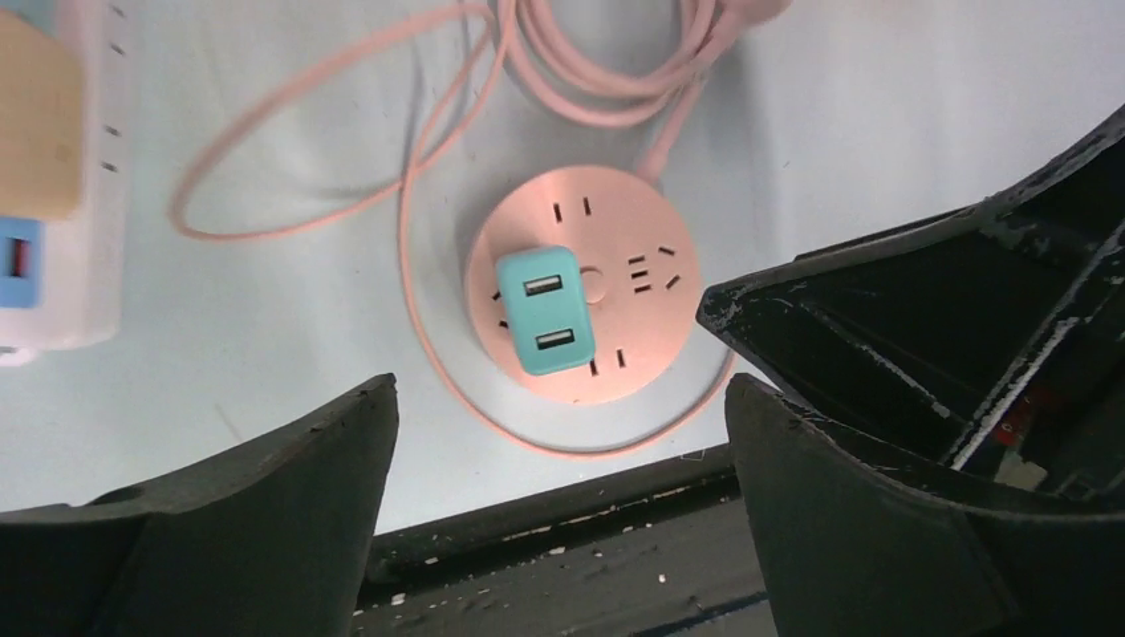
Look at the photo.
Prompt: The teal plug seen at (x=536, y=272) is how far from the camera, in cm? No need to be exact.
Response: 19 cm

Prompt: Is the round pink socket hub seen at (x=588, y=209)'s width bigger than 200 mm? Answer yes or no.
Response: No

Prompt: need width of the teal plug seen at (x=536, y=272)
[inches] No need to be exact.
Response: 1 in

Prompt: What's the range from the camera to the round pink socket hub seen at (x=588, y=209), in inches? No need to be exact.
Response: 9 in

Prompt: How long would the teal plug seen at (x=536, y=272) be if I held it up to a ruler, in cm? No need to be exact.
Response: 4 cm

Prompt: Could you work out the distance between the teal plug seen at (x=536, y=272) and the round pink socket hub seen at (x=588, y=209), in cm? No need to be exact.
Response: 6 cm

